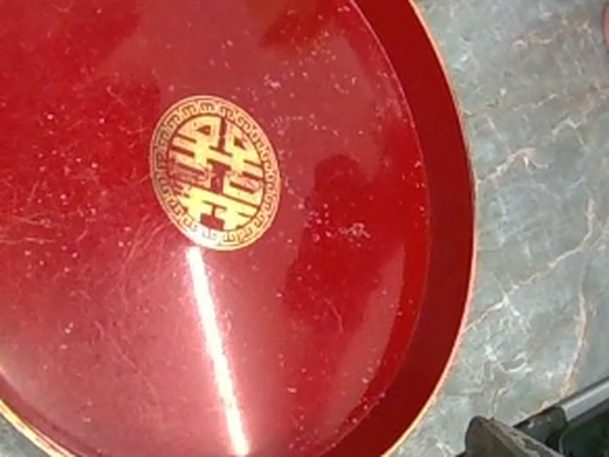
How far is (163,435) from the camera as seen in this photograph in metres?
0.329

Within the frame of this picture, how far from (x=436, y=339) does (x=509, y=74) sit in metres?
0.203

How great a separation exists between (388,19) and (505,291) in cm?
17.3

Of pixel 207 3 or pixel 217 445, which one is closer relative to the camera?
pixel 217 445

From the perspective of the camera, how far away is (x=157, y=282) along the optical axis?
0.342 m

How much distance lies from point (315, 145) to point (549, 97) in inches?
8.72

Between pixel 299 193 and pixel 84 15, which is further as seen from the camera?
pixel 299 193

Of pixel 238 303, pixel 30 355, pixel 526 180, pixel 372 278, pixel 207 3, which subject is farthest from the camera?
pixel 526 180

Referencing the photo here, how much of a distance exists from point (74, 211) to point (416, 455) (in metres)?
0.222

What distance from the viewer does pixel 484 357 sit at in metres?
0.478

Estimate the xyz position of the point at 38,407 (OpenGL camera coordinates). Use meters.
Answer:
(-0.101, -0.068, -0.297)

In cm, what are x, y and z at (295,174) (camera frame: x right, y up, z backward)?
(-0.5, 2.5, -40.4)

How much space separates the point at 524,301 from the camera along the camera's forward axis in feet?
1.680

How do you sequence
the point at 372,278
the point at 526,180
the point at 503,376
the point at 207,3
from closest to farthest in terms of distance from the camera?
the point at 207,3 < the point at 372,278 < the point at 503,376 < the point at 526,180

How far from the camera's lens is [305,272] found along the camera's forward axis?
1.300 ft

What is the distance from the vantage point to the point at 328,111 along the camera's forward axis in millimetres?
428

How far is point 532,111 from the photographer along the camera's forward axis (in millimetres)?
555

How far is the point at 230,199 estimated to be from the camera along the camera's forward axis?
376 millimetres

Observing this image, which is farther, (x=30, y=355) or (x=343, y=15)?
(x=343, y=15)

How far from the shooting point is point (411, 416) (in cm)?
39.3

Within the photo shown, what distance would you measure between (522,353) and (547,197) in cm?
10.8

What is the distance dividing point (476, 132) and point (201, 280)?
228 mm

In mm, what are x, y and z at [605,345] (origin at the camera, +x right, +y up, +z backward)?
(203, -80, -561)
